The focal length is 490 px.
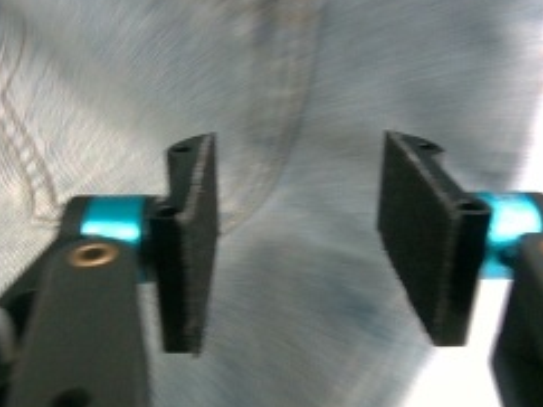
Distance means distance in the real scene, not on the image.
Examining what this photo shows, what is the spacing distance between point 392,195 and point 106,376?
0.074m

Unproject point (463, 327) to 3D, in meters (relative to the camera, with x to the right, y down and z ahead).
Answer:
(0.034, 0.022, 0.086)

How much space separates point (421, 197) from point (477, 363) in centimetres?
6.3

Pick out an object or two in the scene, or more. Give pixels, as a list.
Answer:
- back-pocket stitching (280, 34)

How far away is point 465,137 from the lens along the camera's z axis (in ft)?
0.526

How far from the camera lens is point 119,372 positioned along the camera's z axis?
53 mm

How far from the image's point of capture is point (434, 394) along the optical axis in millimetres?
128

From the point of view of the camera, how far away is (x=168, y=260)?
80 millimetres

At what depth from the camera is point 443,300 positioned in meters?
0.084

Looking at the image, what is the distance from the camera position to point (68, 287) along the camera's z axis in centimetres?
6.6

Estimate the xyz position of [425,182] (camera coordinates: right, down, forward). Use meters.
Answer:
(0.029, -0.004, 0.092)

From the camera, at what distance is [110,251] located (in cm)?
7.4

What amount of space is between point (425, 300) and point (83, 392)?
6.2cm

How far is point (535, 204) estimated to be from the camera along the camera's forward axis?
8.6 centimetres
